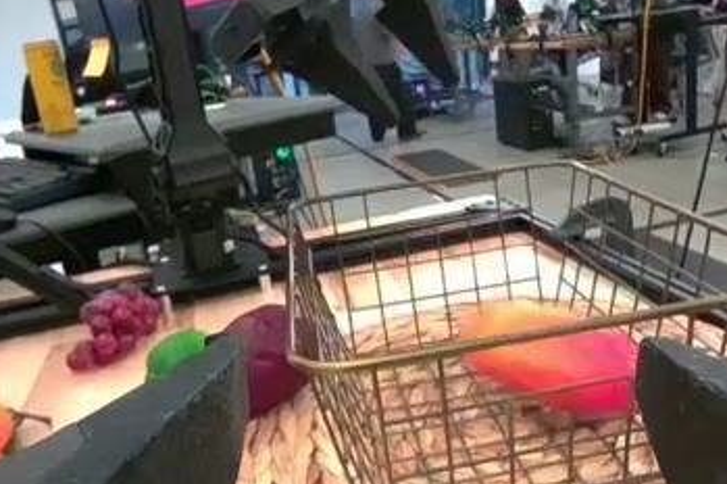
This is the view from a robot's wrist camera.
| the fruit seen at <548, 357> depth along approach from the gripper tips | 249 mm |
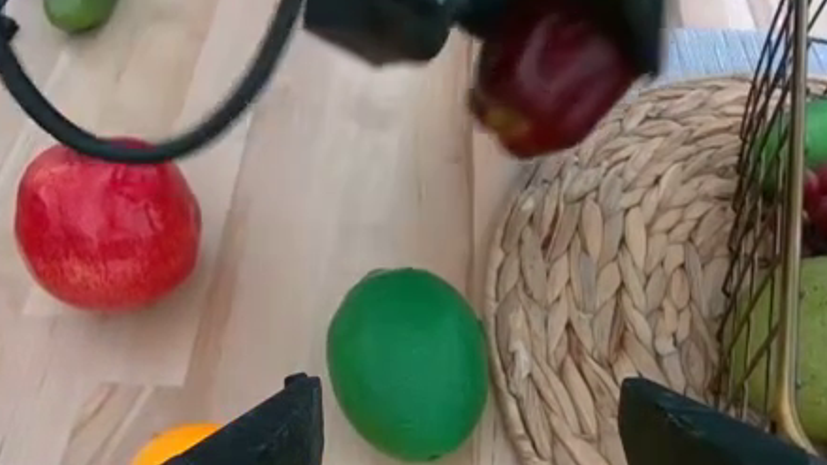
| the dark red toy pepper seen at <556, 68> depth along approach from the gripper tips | 147 mm |
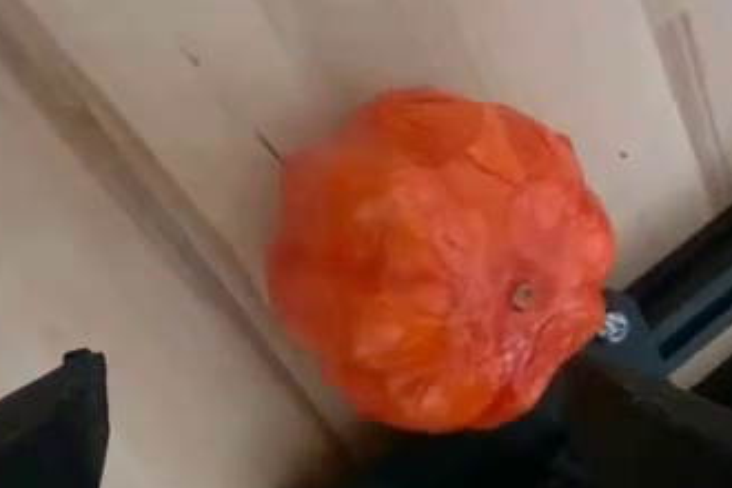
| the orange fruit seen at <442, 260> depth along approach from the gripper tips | 41 mm |
